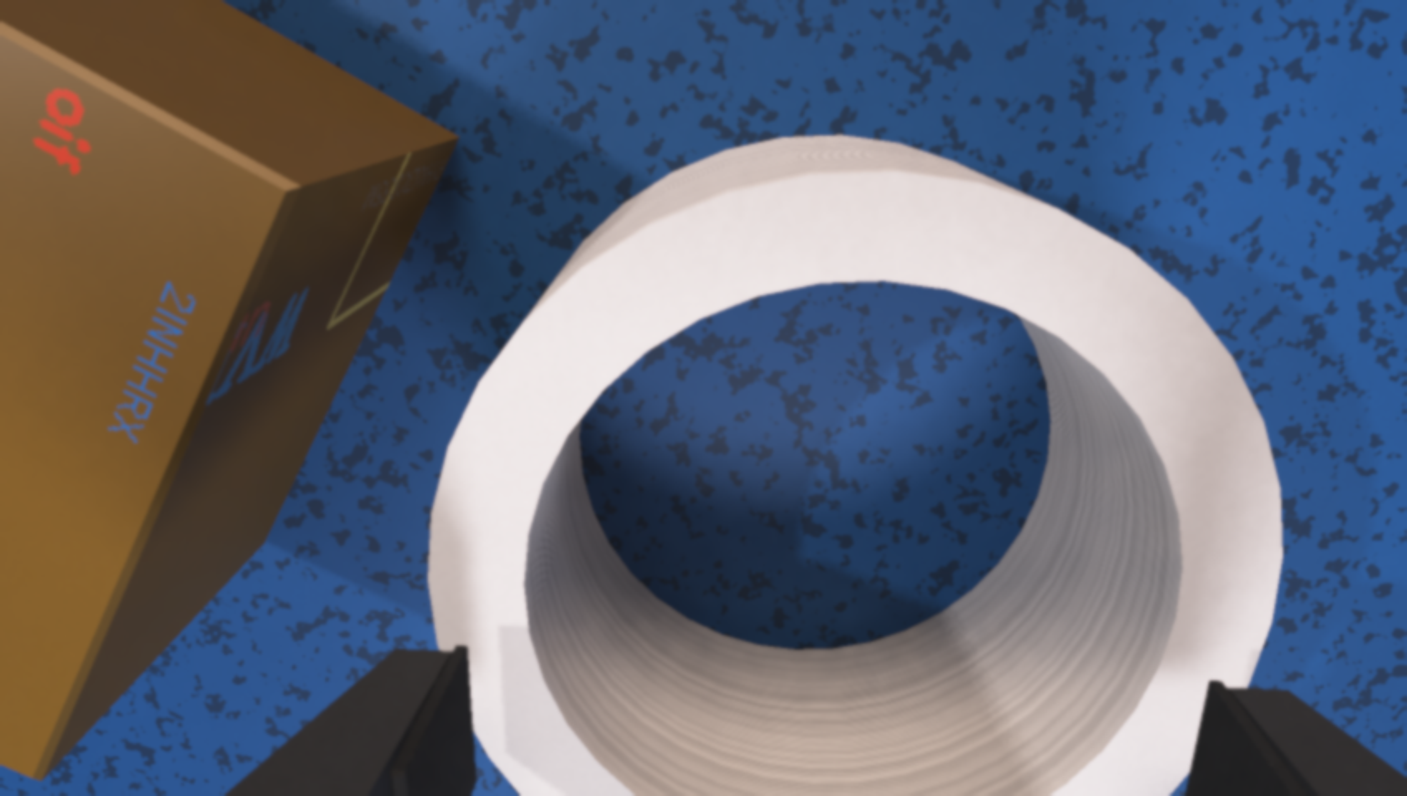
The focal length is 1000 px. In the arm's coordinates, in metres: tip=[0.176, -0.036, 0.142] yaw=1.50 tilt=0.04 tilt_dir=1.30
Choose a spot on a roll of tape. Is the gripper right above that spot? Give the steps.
Roll of tape: at (939, 697)
Where the gripper would land: (790, 500)
Offset right in the image ≈ 0.023 m
Offset up in the image ≈ -0.022 m
Image right, in the arm's axes = (cos(yaw), sin(yaw)) = (cos(1.50), sin(1.50)) = (0.071, 0.997)
Image up, in the arm's axes = (-sin(yaw), cos(yaw)) = (-0.997, 0.071)
Move = offset right * image right + offset up * image up = 0.023 * (0.071, 0.997) + (-0.022) * (-0.997, 0.071) = (0.024, 0.021) m
Target = tip + move = (0.176, -0.036) + (0.024, 0.021) = (0.200, -0.015) m
Distance to move = sqrt(0.024^2 + 0.021^2) = 0.032 m
Lined up (within 0.02 m)? 0.032 >= 0.02, so no
